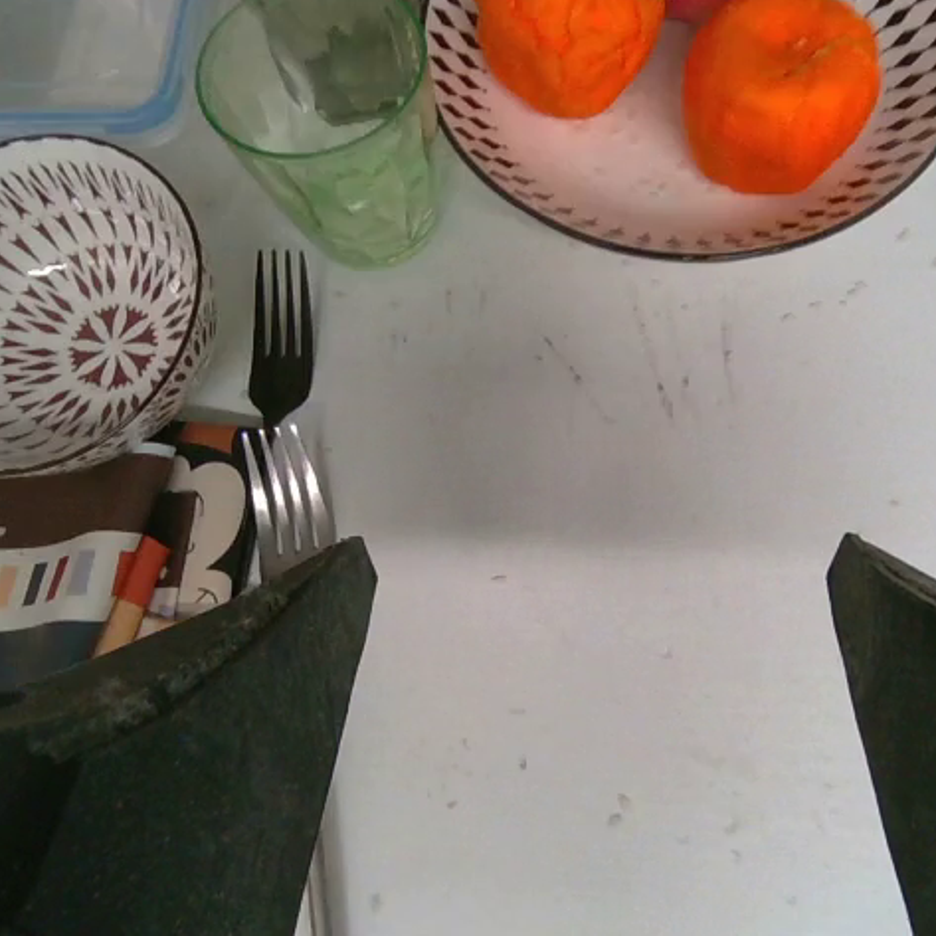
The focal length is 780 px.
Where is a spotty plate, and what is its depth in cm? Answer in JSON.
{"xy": [614, 179], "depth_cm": 30.4}
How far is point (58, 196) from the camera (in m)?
0.27
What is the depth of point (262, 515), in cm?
26.6
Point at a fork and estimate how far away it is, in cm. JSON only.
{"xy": [280, 386], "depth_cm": 28.8}
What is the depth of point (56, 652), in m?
0.23
